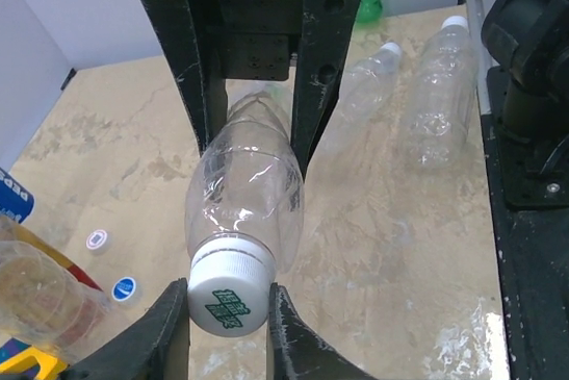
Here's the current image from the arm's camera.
Q1. Applying a synthetic depth-of-field filter focused right near the lens, which would lose less detail, the blue cap at (125,286) or the white cap at (234,271)? Format: JSON
A1. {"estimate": "the white cap"}

Q2. If the two were slid sideways, each keeping its distance from the camera, until they overlapped in the picture, which of the blue cap at (125,286) or the white cap at (234,271) would be on top? Format: JSON
A2. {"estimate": "the white cap"}

Q3. If the hand sits mid-frame, which side of it, right or left, has more room to spare because of the green bottle at (370,10)? Format: JSON
A3. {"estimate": "left"}

Q4. Going left to right through the image, is the blue cap at (125,286) the first of the blue cap at (125,286) and the green bottle at (370,10) you would count? Format: JSON
A4. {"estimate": "yes"}

Q5. From the camera's view, is it untrue that the blue cap at (125,286) is not to the left of the white cap at (234,271)? Format: JSON
A5. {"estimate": "yes"}

Q6. Suppose the image is mirrored top-to-bottom; is the green bottle at (370,10) then positioned lower in it than the blue cap at (125,286)? Format: JSON
A6. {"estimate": "yes"}

